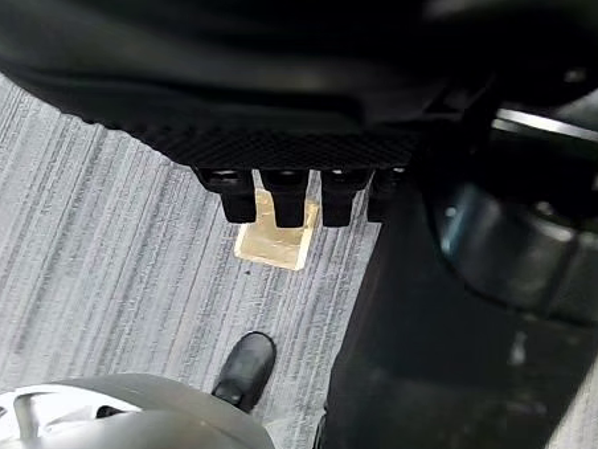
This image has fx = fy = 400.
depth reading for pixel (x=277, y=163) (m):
0.086
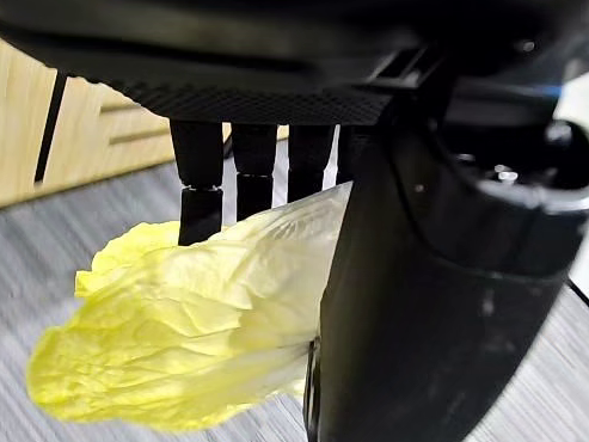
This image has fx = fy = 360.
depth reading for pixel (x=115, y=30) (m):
0.050
